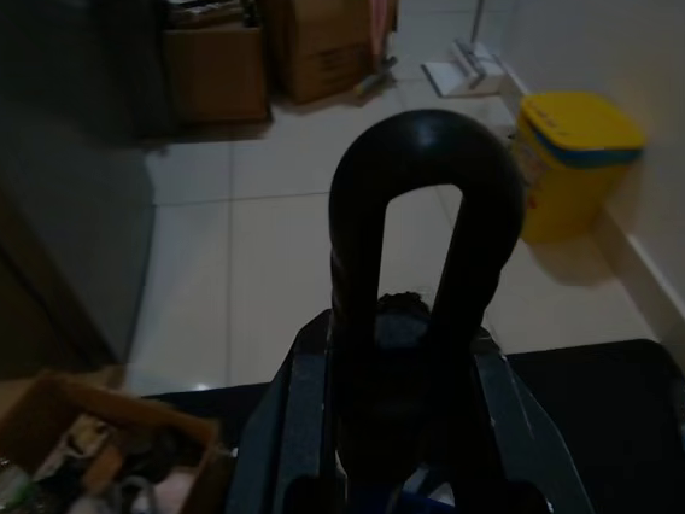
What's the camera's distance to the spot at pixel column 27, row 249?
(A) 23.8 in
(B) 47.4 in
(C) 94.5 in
(A)
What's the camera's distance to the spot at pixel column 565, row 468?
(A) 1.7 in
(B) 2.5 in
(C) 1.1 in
(B)
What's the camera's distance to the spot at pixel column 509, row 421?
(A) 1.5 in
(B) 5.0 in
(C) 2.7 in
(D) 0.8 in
(C)
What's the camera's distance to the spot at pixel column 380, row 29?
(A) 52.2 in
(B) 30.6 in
(A)
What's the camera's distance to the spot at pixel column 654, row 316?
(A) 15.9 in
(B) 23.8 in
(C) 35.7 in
(C)
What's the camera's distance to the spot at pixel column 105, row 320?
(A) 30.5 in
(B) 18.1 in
(A)
